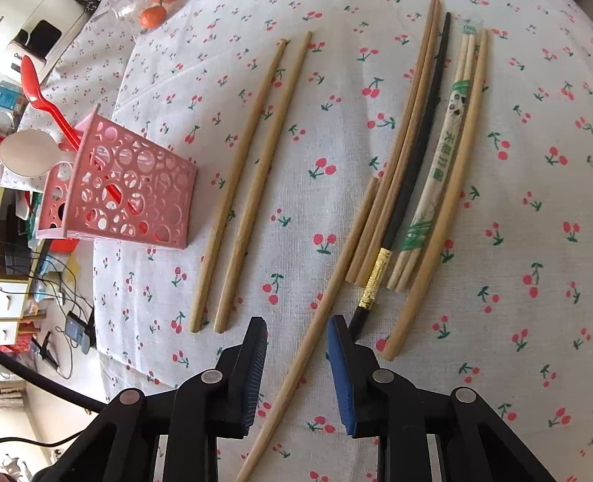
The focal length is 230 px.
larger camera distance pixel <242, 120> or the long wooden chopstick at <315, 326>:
pixel <242, 120>
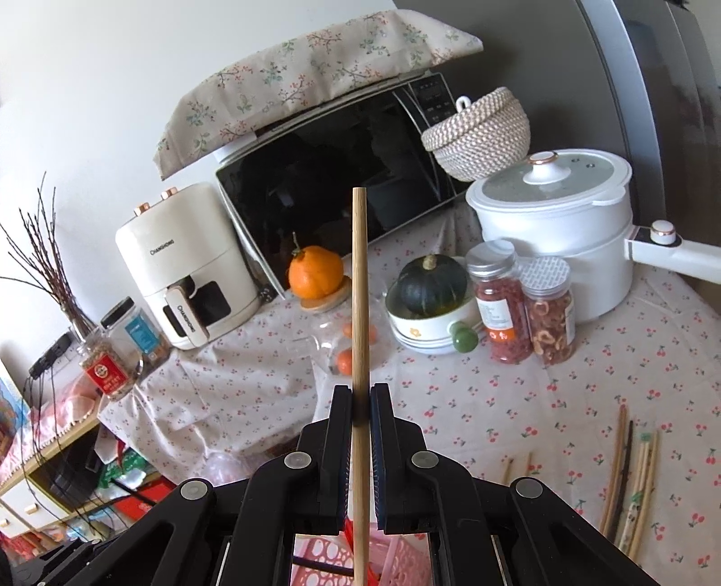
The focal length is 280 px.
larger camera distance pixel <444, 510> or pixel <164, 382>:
pixel <164, 382>
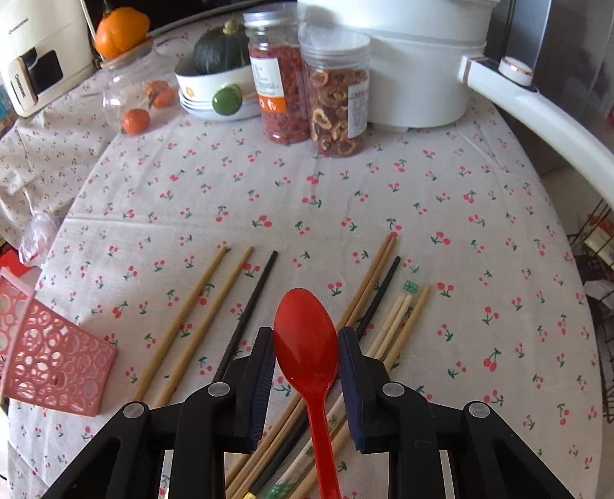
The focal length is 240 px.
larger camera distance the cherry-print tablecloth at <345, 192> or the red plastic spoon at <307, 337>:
cherry-print tablecloth
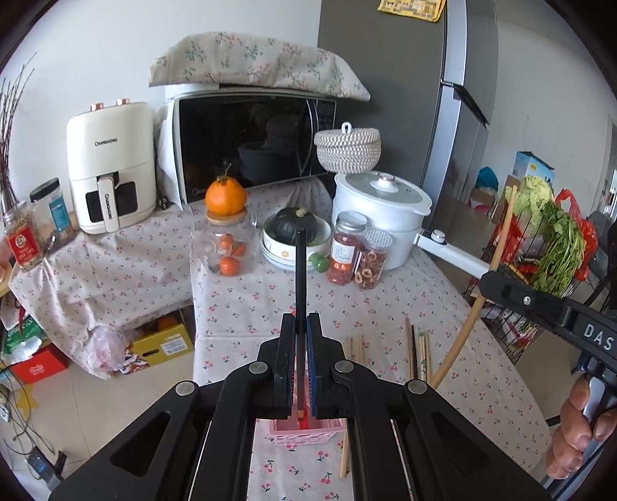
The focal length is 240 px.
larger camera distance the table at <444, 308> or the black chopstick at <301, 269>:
table
